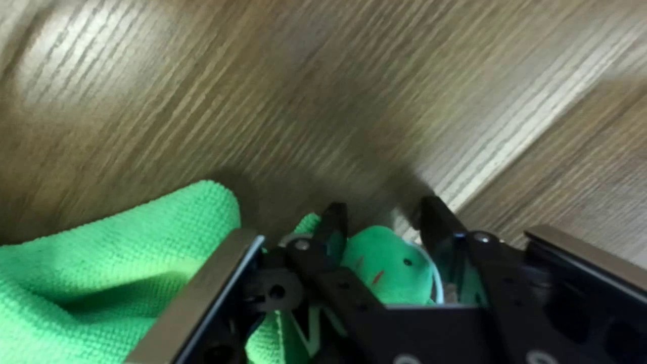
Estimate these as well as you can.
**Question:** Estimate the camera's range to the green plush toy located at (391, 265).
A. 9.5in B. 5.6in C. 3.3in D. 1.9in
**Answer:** B. 5.6in

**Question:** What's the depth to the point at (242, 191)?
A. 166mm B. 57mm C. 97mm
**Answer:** A. 166mm

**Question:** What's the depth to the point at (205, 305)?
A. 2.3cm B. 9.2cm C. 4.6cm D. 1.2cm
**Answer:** B. 9.2cm

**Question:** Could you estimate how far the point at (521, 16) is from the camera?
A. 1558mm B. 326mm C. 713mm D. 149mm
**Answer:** D. 149mm

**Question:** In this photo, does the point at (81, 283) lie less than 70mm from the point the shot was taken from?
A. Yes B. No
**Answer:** B. No

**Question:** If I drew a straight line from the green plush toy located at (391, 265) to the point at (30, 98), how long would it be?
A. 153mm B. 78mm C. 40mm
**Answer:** A. 153mm

